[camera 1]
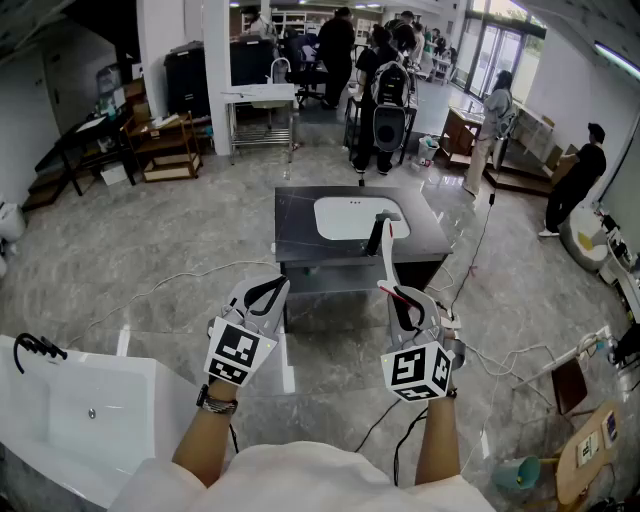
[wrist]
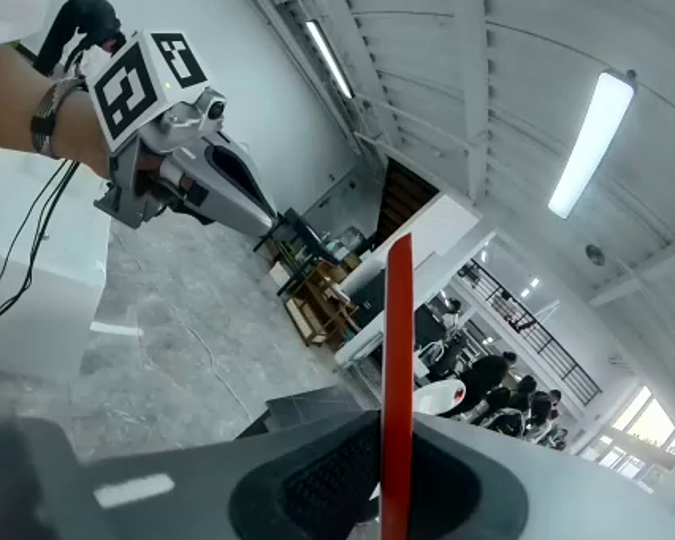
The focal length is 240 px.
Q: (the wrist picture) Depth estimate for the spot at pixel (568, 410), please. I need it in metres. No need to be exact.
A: About 4.2 metres
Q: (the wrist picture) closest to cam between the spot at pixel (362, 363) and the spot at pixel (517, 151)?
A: The spot at pixel (517, 151)
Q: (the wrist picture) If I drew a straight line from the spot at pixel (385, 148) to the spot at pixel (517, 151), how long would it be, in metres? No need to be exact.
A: About 2.3 metres
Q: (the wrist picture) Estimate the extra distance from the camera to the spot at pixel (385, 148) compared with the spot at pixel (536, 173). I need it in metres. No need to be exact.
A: About 2.0 metres
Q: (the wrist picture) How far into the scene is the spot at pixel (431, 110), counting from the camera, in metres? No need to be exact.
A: About 2.4 metres
